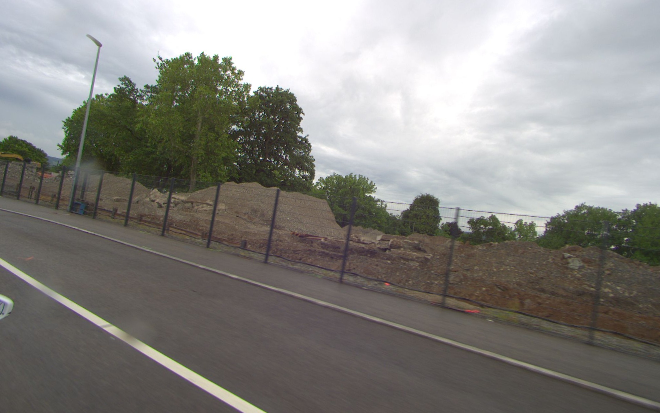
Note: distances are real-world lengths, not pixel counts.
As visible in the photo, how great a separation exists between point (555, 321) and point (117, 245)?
13764 millimetres

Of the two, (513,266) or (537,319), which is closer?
(537,319)

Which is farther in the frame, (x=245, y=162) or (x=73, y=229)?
(x=245, y=162)

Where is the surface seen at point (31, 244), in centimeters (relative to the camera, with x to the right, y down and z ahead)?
(-675, 62, 763)

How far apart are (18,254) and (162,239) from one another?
5.08m

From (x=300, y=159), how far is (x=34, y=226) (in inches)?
1806

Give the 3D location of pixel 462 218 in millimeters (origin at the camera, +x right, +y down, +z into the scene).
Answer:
(2722, 54, 7075)

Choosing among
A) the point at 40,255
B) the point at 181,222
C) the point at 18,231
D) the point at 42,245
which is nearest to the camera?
the point at 40,255

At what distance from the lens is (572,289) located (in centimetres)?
1572

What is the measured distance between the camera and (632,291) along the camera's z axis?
51.0 ft

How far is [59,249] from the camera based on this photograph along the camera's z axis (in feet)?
24.8

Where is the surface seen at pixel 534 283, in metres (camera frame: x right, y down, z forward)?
(10.02, 3.20, 16.80)

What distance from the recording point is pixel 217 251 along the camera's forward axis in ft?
35.5

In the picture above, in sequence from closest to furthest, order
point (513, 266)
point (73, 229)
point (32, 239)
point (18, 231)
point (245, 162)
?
point (32, 239), point (18, 231), point (73, 229), point (513, 266), point (245, 162)

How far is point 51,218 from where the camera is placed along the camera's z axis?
13.0 meters

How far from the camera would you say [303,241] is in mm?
23337

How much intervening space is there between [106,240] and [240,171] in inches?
1667

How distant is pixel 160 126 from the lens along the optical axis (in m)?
45.1

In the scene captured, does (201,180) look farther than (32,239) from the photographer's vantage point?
Yes

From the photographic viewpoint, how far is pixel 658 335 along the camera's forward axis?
1025cm

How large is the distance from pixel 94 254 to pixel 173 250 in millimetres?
2211

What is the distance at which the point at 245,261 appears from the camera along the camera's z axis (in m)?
9.50

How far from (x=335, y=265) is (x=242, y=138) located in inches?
2175
